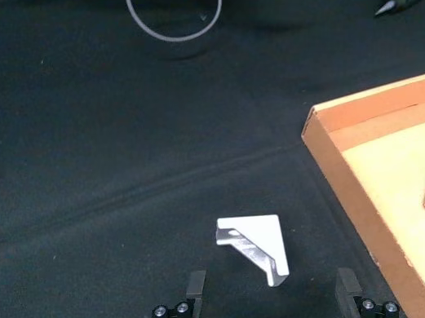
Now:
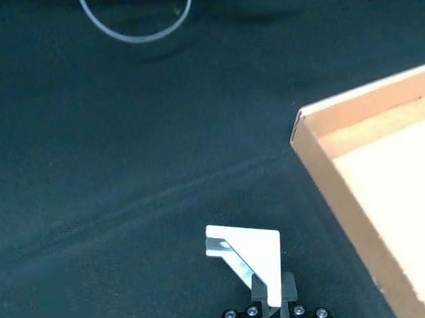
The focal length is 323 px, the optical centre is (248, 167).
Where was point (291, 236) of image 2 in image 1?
[299, 216]
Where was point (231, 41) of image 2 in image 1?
[250, 46]
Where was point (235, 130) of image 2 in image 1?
[253, 123]
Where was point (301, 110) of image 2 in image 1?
[314, 107]
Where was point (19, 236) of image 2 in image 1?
[64, 201]
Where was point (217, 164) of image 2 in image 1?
[237, 151]
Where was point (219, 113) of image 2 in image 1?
[239, 108]
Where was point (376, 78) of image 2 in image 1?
[378, 86]
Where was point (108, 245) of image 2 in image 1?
[142, 214]
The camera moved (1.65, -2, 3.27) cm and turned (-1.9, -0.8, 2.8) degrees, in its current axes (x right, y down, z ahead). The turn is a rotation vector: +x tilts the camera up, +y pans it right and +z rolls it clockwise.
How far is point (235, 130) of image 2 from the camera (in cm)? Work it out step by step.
In image 1: (253, 123)
Lens distortion: small
With the camera's turn undone = (253, 123) rotated by (1.9, 0.8, -2.8) degrees = (255, 112)
Shift in x = 255 - 235 = 20 px
Pixels from centre = 255 - 248 = 7 px
Depth = (focal length * move right - pixels from centre * move ahead) / shift = (323 * 1.65 - 7 * 3.27) / 20 = (532.95 - 22.89) / 20 = 510.06 / 20 = 25.5 cm
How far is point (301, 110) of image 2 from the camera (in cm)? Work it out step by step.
In image 1: (314, 107)
Lens distortion: small
With the camera's turn undone = (314, 107) rotated by (1.9, 0.8, -2.8) degrees = (316, 92)
Shift in y = 92 - 110 = -18 px
Pixels from centre = 92 - 167 = -75 px
Depth = (focal length * move down - pixels from centre * move ahead) / shift = (323 * (-2) - (-75) * 3.27) / (-18) = (-646 - (-245.25)) / (-18) = -400.75 / (-18) = 22.3 cm
